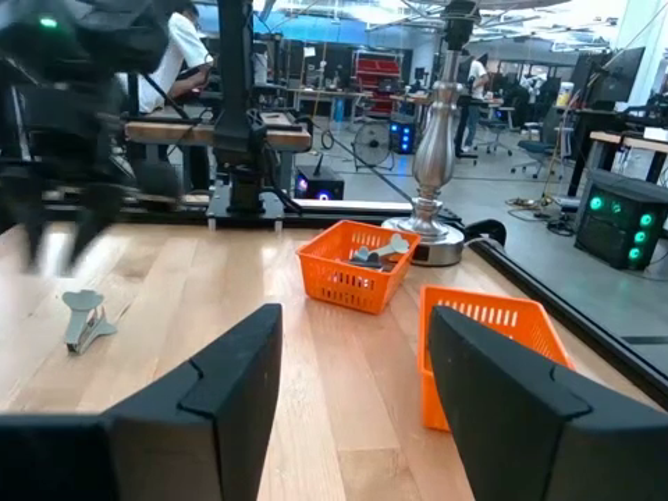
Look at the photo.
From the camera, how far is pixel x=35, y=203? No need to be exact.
354 mm.
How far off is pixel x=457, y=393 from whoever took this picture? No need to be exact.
90 mm.
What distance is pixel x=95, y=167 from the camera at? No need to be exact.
366 mm.
